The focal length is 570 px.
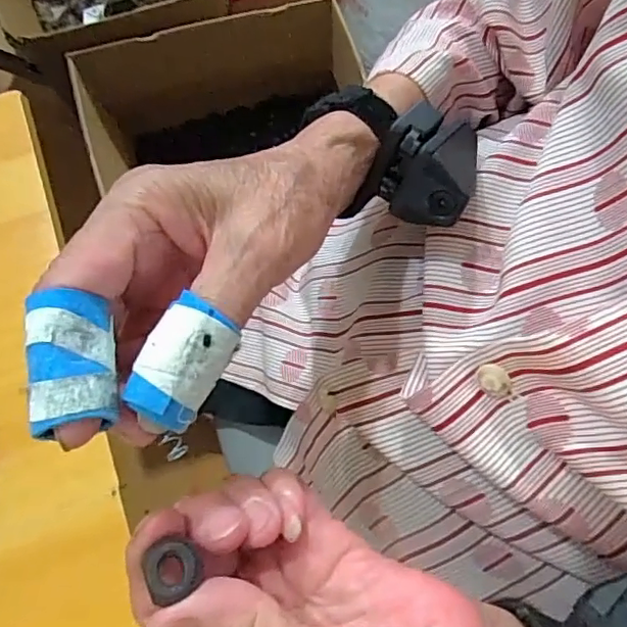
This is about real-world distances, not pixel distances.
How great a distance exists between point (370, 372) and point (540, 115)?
0.482ft

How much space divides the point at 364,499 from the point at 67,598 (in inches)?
7.57

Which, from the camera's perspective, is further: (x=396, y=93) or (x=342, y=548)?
(x=396, y=93)

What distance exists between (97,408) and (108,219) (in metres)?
0.056

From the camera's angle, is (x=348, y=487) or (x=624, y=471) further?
(x=348, y=487)

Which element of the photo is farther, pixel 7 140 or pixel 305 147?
pixel 7 140

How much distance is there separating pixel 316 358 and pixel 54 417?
19.1 cm

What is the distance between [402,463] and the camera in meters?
0.267

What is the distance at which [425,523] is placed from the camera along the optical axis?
0.284 metres

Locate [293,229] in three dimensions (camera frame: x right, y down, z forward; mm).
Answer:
(-6, -29, 192)

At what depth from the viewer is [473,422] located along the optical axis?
9.48 inches

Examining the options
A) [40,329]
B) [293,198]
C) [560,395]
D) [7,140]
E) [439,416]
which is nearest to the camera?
[40,329]

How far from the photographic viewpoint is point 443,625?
199mm

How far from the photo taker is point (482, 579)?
0.914 ft

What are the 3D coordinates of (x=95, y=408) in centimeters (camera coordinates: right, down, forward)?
(-5.7, 2.4, 16.1)

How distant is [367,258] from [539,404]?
12.6cm

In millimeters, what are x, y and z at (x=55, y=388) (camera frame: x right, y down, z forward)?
(-66, 18, 157)

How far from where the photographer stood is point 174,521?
7.40 inches

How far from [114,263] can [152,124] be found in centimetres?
79.1

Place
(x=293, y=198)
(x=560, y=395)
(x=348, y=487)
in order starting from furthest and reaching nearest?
(x=348, y=487) > (x=560, y=395) > (x=293, y=198)

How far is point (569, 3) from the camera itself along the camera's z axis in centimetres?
23.4

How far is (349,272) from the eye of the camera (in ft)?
1.057

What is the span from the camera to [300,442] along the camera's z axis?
34.2 cm
